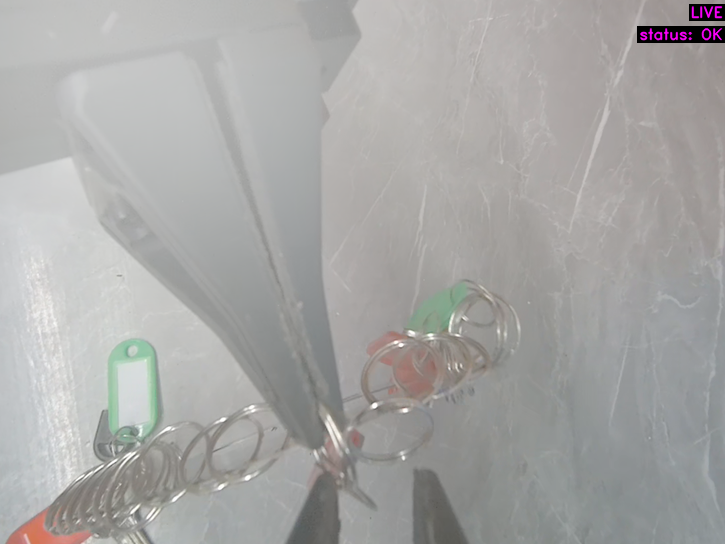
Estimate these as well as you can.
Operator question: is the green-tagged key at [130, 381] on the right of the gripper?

no

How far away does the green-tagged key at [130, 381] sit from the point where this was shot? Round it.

approximately 9 inches

